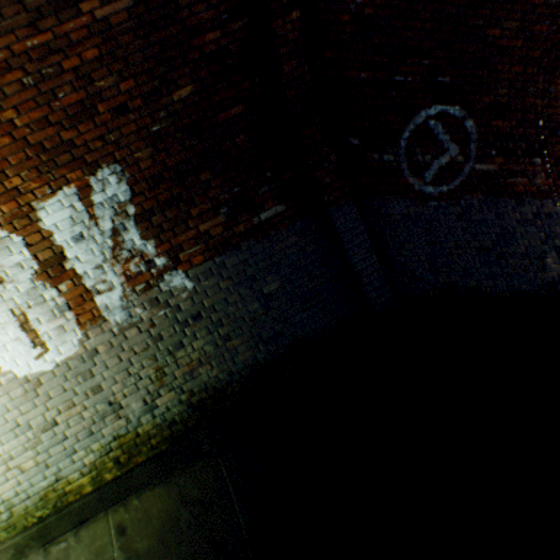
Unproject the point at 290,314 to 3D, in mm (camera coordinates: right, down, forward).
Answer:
(98, 370, 5253)

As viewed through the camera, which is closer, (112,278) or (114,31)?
(114,31)

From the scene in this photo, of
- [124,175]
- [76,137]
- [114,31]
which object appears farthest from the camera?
[124,175]

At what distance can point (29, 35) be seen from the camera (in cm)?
309

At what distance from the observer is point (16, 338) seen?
14.9ft

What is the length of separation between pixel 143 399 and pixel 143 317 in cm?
90

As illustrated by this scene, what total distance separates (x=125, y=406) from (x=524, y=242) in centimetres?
507

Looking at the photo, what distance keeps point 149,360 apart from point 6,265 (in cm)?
167

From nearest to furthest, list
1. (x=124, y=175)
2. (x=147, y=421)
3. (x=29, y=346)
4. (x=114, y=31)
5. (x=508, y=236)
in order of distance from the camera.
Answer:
(x=114, y=31), (x=124, y=175), (x=29, y=346), (x=147, y=421), (x=508, y=236)

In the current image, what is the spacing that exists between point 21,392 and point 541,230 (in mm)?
6216

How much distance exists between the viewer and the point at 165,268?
15.6 feet

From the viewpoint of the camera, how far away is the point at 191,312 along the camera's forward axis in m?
4.95

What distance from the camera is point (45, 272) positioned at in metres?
4.43

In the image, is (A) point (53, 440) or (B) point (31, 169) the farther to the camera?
(A) point (53, 440)

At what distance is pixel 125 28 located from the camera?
3.41 m

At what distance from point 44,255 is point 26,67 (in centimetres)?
176

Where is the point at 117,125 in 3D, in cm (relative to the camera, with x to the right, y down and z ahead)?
(-146, -138, 401)

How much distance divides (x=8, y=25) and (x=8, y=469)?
165 inches

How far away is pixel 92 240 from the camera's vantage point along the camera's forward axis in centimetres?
447

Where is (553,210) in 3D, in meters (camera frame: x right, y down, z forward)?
(3.37, -0.89, 5.85)

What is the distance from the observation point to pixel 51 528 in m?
4.95

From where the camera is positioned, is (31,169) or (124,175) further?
(124,175)

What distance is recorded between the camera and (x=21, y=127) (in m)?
3.63
